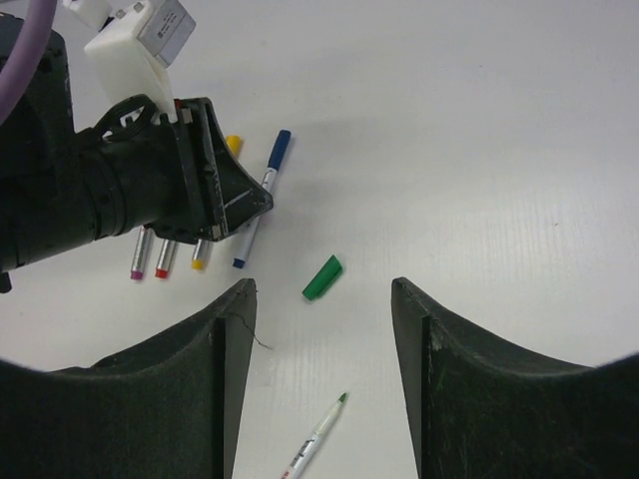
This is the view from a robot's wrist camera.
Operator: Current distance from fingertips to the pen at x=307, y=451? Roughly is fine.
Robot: 0.20 meters
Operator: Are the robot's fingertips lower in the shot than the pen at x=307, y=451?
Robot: no
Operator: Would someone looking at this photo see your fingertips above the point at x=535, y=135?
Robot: no
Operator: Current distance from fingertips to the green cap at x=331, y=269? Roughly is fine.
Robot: 0.18 meters
